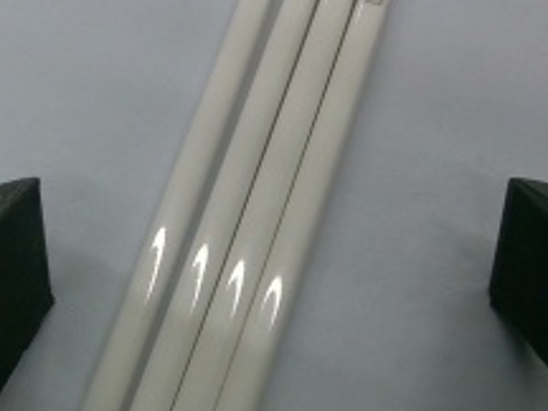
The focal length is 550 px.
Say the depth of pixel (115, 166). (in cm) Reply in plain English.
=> 11.0 centimetres.
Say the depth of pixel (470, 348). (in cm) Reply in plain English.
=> Estimated at 10.2 centimetres.
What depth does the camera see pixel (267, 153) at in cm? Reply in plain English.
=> Around 10.8 centimetres.
